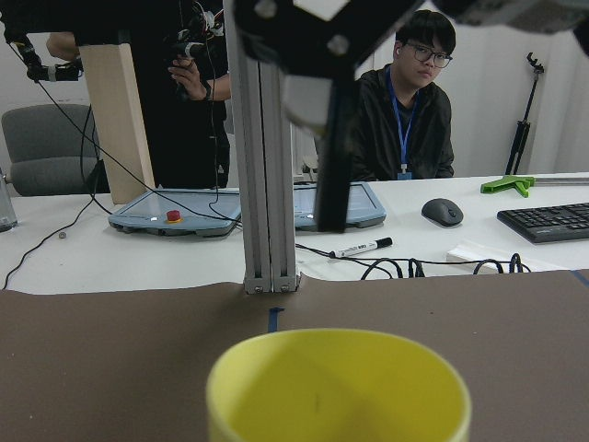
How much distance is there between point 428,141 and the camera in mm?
1638

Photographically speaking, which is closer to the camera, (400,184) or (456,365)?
(456,365)

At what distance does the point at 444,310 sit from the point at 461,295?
1.73 inches

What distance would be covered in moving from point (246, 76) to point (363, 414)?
1.216ft

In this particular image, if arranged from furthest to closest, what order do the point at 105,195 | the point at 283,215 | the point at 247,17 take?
the point at 105,195 > the point at 283,215 > the point at 247,17

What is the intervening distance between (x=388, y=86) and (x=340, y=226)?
1.42 m

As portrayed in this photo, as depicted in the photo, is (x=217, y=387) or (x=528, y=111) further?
(x=528, y=111)

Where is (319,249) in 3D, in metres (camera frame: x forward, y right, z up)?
(0.873, 0.051, -0.052)

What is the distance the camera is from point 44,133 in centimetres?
204.0

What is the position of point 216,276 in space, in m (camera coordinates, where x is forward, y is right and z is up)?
(0.799, -0.146, -0.099)

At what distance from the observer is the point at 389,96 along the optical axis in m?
1.59

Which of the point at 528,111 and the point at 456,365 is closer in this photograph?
the point at 456,365

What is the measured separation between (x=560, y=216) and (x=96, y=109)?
3.701 feet

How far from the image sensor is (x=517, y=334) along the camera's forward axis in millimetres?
464

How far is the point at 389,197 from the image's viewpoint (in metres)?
1.15

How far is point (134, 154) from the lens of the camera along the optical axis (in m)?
1.12

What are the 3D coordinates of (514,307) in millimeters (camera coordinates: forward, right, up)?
(509, 262, -100)

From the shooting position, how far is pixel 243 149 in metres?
0.47

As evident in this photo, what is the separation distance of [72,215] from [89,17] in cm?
47.6

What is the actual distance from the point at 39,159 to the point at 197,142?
1.12 metres

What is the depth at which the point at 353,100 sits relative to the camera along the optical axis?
26.6cm

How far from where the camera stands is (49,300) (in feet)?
1.81

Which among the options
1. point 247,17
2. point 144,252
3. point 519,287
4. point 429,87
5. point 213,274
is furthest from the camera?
point 429,87
